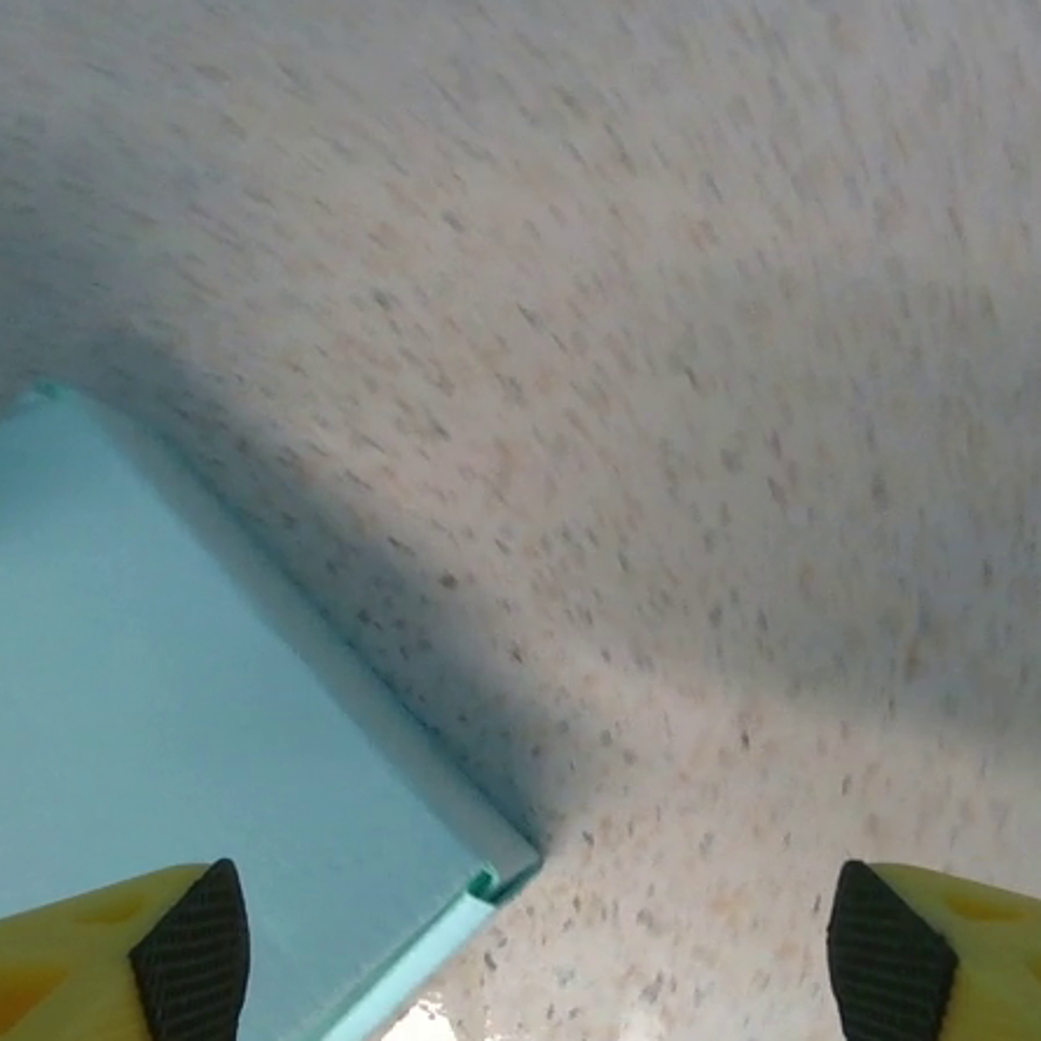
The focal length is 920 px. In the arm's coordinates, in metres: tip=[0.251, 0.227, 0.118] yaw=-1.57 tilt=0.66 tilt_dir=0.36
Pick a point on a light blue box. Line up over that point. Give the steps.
Light blue box: pixel (78, 695)
Spot straight below the gripper: (673, 802)
Offset right in the picture ≈ -0.103 m
Offset up in the picture ≈ 0.024 m
Picture right, in the arm's axes = (cos(yaw), sin(yaw)) = (cos(-1.57), sin(-1.57)) = (0.001, -1.000)
Picture up, in the arm's axes = (-sin(yaw), cos(yaw)) = (1.000, 0.001)
Move = offset right * picture right + offset up * picture up = -0.103 * (0.001, -1.000) + 0.024 * (1.000, 0.001) = (0.024, 0.103) m
Goal = tip + move = (0.251, 0.227) + (0.024, 0.103) = (0.275, 0.330) m
Length of the move = sqrt(0.024^2 + 0.103^2) = 0.106 m
Lined up to begin with (within 0.02 m)? 0.106 >= 0.02, so no
